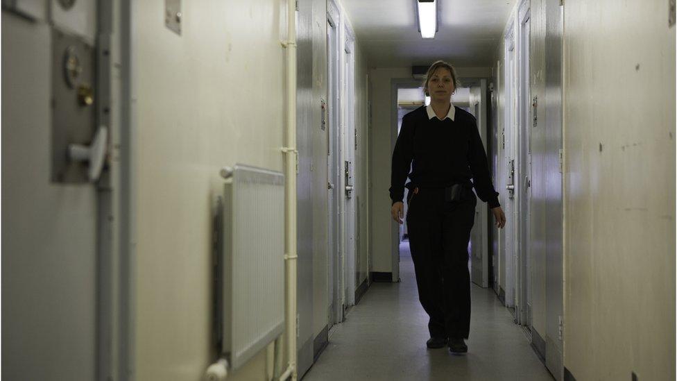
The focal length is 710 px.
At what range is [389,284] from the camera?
21.4 feet

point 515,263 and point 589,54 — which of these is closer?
point 589,54

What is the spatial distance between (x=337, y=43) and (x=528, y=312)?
2.02 meters

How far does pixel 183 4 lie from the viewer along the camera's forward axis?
1.68 metres

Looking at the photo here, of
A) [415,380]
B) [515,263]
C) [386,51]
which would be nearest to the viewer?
[415,380]

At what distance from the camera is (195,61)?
1.77m

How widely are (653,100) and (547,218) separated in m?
1.52

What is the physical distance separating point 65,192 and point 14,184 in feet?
0.45

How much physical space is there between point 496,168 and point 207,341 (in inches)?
172

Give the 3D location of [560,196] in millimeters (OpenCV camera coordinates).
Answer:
(874, 22, 2809)

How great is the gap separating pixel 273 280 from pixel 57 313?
1.26 meters

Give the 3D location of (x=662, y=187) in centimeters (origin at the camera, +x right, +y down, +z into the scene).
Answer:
(73, -1, 160)

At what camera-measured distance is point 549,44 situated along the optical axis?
308 centimetres

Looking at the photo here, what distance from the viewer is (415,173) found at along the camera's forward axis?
142 inches

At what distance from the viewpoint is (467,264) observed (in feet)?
11.5

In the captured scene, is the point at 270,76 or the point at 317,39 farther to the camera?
the point at 317,39

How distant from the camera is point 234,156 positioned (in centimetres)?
212

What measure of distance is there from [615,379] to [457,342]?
146cm

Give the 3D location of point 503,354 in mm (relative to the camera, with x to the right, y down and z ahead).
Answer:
(813, 812, 3518)

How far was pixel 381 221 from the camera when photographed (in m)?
6.79

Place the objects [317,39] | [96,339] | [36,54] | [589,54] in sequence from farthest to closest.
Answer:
[317,39] > [589,54] > [96,339] > [36,54]

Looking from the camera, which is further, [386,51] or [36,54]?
[386,51]

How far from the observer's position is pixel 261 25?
7.92 feet
